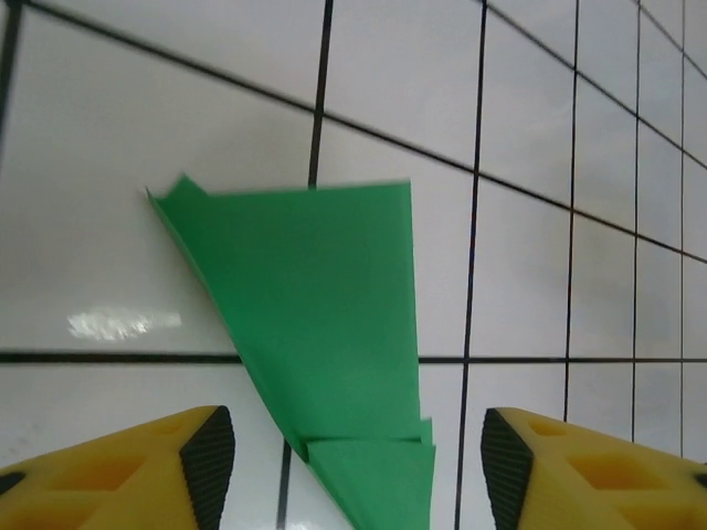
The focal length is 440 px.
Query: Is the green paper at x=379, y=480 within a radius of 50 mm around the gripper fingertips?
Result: No.
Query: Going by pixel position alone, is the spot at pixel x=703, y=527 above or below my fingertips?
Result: Below.
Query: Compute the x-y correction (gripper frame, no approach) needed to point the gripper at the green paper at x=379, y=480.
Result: Right: 10 mm, down: 85 mm.
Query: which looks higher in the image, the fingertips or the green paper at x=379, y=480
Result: The fingertips.
